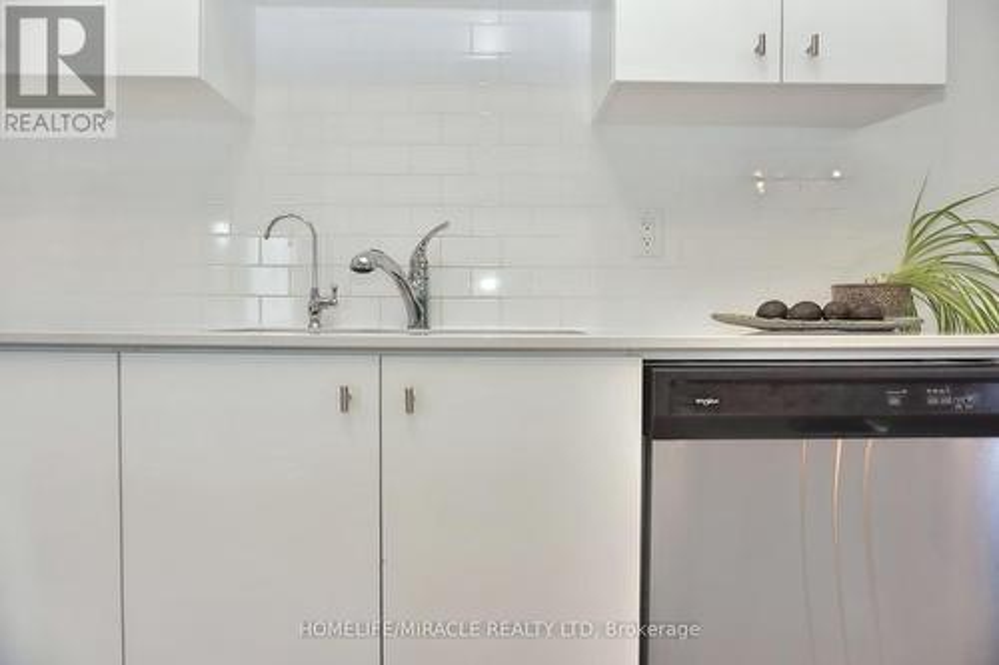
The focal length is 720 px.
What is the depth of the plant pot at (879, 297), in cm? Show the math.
Endpoints: (831, 300), (913, 300)
Real span ≈ 19.1 cm
Span in pixels = 913 - 831 = 82 px
Distance from the camera = focal length · real span / span in pixels = 720 · 19.1 / 82 = 167.7 cm
